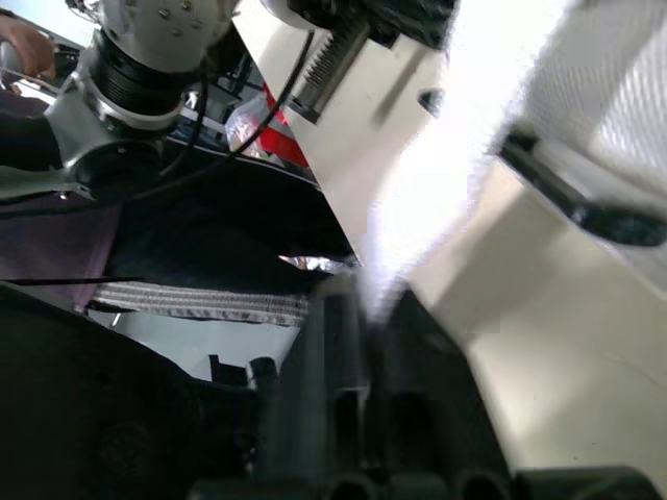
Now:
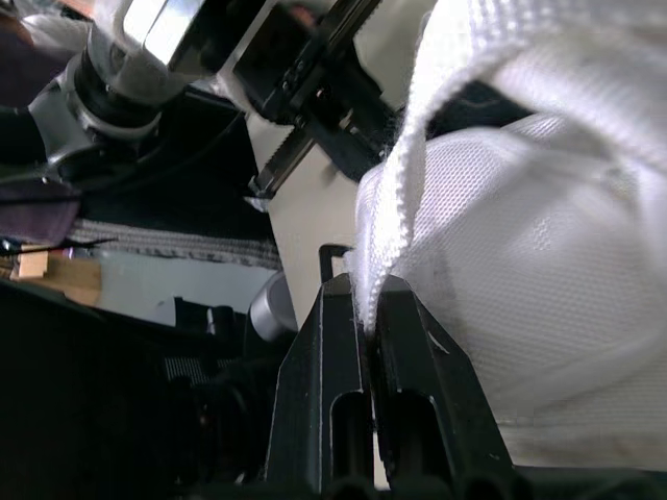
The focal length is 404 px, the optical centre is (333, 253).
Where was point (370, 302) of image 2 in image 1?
moved
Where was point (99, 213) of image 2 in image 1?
[129, 271]
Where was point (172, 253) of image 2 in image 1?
[205, 314]
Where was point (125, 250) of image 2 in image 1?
[156, 312]
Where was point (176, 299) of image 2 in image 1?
[211, 357]
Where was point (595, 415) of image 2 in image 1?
out of view
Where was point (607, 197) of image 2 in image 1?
out of view
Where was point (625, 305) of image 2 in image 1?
out of view
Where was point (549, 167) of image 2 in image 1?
out of view
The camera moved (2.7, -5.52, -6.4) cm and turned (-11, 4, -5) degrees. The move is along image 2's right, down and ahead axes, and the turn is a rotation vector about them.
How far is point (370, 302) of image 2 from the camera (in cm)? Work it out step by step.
Same point in image 1: it moved, so can't triangulate
Estimated depth ≈ 7.2 cm
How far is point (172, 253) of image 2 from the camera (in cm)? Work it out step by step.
Same point in image 1: (205, 314)
Lens distortion: small
Without the rotation = (205, 314) rotated by (11, -4, 5) degrees = (173, 224)
Parallax in y = 224 - 253 = -29 px
Pixels from centre = 224 - 253 = -29 px
Depth = (focal length * move down - pixels from centre * move ahead) / parallax = (404 * (-5.52) - (-29) * (-6.4)) / (-29) = (-2230.08 - 185.6) / (-29) = -2415.68 / (-29) = 83.3 cm
